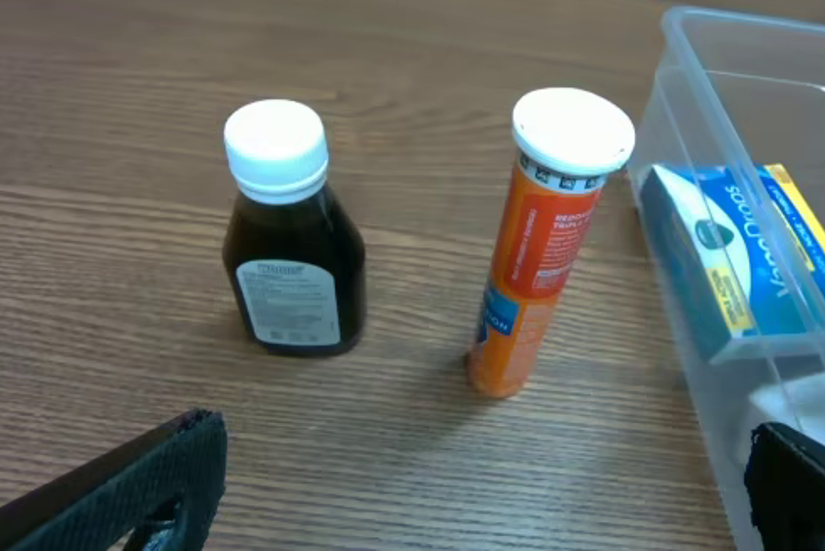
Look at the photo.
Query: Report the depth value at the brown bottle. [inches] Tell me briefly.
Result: Maybe 7.3 in.
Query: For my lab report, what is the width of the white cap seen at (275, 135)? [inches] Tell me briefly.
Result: Probably around 1.1 in.
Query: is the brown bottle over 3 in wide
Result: No
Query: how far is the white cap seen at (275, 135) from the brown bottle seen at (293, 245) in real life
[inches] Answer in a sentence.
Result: It comes to 1.5 in.
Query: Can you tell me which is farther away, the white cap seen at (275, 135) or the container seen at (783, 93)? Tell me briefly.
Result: Probably the container.
